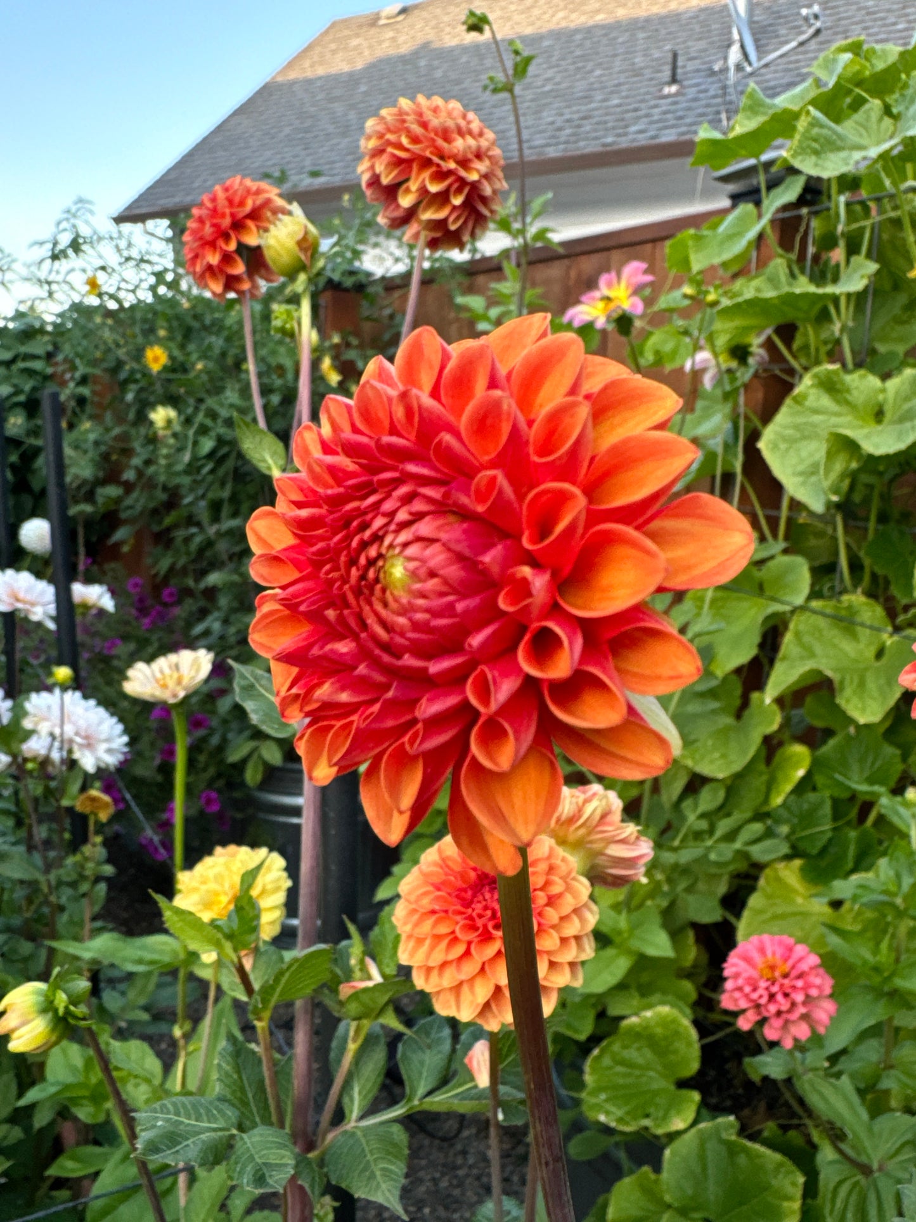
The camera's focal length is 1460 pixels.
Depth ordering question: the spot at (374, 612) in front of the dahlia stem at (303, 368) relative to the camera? Yes
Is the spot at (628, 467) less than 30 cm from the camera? No
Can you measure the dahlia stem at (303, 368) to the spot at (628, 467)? roughly 32.8 cm
